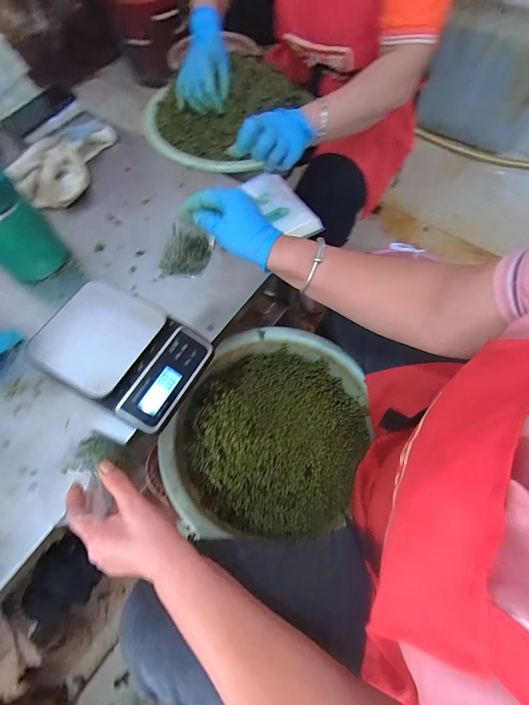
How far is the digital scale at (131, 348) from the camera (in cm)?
46.0
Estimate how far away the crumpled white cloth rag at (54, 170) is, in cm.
64.9
